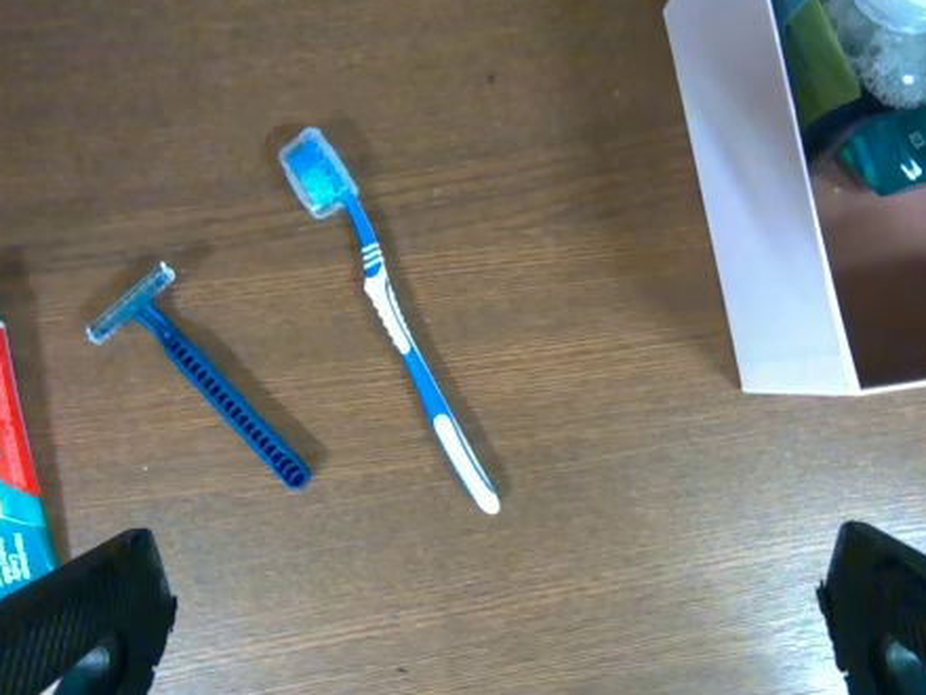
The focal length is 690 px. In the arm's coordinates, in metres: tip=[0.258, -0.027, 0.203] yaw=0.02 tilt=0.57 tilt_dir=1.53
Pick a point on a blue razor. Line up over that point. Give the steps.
Blue razor: at (133, 308)
Spot straight below the gripper: (480, 451)
Gap right in the picture ≈ -0.153 m
Gap up in the picture ≈ 0.060 m
Picture right, in the arm's axes = (cos(yaw), sin(yaw)) = (cos(0.02), sin(0.02)) = (1.000, 0.020)
Picture up, in the arm's axes = (-sin(yaw), cos(yaw)) = (-0.020, 1.000)
Move = gap right · picture right + gap up · picture up = -0.153 · (1.000, 0.020) + 0.060 · (-0.020, 1.000) = (-0.154, 0.057) m
Target = tip + move = (0.258, -0.027) + (-0.154, 0.057) = (0.104, 0.030) m
Length of the move = √((-0.154)² + 0.057²) = 0.164 m
Lined up to begin with (within 0.02 m)? 0.164 ≥ 0.02, so no
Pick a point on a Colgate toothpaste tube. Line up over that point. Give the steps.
Colgate toothpaste tube: at (11, 540)
Spot straight below the gripper: (480, 451)
Gap right in the picture ≈ -0.195 m
Gap up in the picture ≈ -0.038 m
Picture right, in the arm's axes = (cos(yaw), sin(yaw)) = (cos(0.02), sin(0.02)) = (1.000, 0.020)
Picture up, in the arm's axes = (-sin(yaw), cos(yaw)) = (-0.020, 1.000)
Move = gap right · picture right + gap up · picture up = -0.195 · (1.000, 0.020) + (-0.038) · (-0.020, 1.000) = (-0.194, -0.042) m
Target = tip + move = (0.258, -0.027) + (-0.194, -0.042) = (0.064, -0.069) m
Length of the move = √((-0.194)² + (-0.042)²) = 0.198 m
Lined up to begin with (within 0.02 m)? 0.198 ≥ 0.02, so no
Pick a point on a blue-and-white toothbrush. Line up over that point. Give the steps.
Blue-and-white toothbrush: at (316, 171)
Spot straight below the gripper: (480, 451)
Gap right in the picture ≈ -0.076 m
Gap up in the picture ≈ 0.123 m
Picture right, in the arm's axes = (cos(yaw), sin(yaw)) = (cos(0.02), sin(0.02)) = (1.000, 0.020)
Picture up, in the arm's axes = (-sin(yaw), cos(yaw)) = (-0.020, 1.000)
Move = gap right · picture right + gap up · picture up = -0.076 · (1.000, 0.020) + 0.123 · (-0.020, 1.000) = (-0.078, 0.121) m
Target = tip + move = (0.258, -0.027) + (-0.078, 0.121) = (0.180, 0.094) m
Length of the move = √((-0.078)² + 0.121²) = 0.144 m
Lined up to begin with (within 0.02 m)? 0.144 ≥ 0.02, so no
